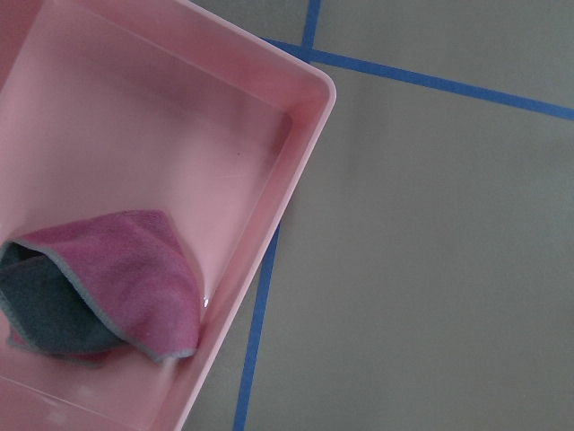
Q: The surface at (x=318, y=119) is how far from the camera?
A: 0.26 metres
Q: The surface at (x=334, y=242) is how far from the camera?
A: 0.36 metres
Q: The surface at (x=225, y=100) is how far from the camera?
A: 0.34 metres
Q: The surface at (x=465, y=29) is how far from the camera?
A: 0.37 metres
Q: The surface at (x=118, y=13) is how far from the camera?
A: 0.31 metres
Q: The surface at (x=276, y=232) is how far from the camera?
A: 0.36 metres
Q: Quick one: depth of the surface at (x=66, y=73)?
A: 0.33 metres
